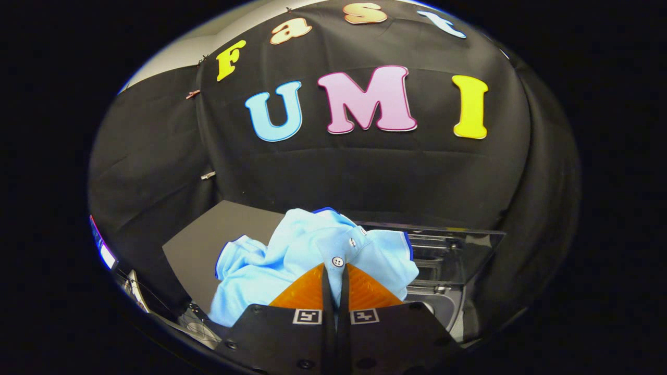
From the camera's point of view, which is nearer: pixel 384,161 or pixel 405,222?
pixel 384,161

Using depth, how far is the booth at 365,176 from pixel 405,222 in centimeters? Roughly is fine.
around 35 cm

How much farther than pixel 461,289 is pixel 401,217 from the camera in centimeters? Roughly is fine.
around 53 cm

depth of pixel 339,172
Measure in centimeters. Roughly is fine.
around 78 cm

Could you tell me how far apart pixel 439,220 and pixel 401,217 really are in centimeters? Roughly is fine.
around 20 cm

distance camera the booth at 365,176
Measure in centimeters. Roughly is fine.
around 75 cm

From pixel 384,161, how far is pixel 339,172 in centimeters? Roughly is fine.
around 22 cm

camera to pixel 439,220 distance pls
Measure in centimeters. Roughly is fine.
around 75 cm

